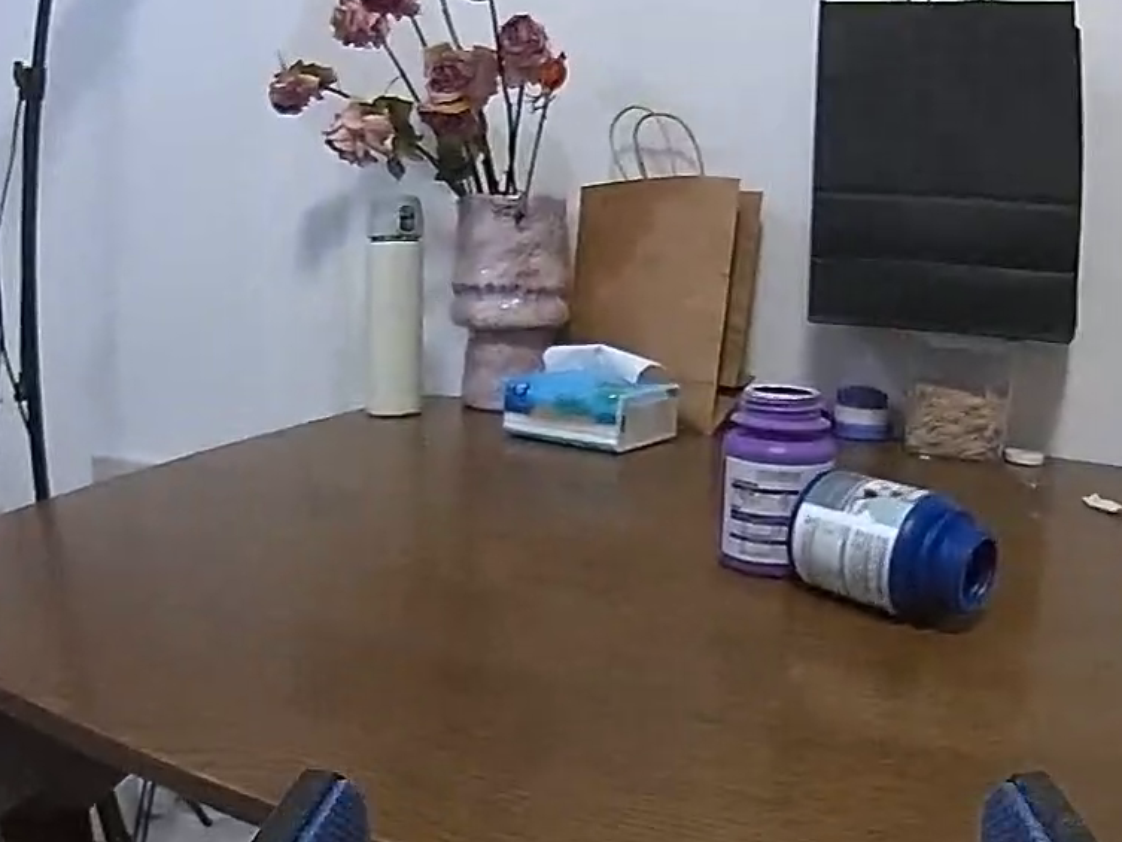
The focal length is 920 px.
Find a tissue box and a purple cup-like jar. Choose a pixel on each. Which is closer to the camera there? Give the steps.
Tissue box: at (595, 394), depth ≈ 79.2 cm
Purple cup-like jar: at (777, 447), depth ≈ 48.4 cm
Compare the depths: 48.4 < 79.2
Answer: purple cup-like jar
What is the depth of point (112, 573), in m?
0.46
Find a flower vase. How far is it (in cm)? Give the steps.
Position in the image: (511, 271)
Opposite edges: (453, 301), (566, 304)
Apparent span = √((566 - 453)² + (304 - 301)²) = 113 px
Physical span ≈ 12.3 cm
Distance from the camera = focal length × physical span / apparent span = 920 × 12.3 / 113 = 100.1 cm
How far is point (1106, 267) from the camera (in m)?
0.84
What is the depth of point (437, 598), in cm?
45.2
